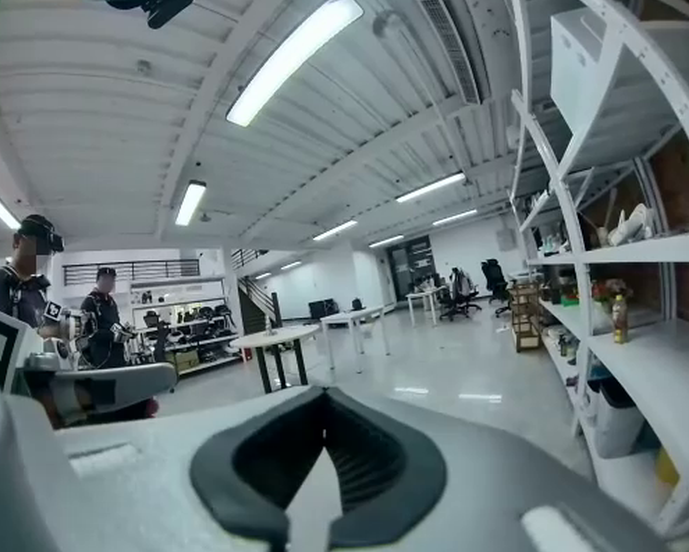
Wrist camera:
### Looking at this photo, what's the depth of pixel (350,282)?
Roughly 15.3ft.

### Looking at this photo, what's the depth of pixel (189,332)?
Roughly 10.8ft.

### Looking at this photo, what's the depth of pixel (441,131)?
Roughly 8.1ft.

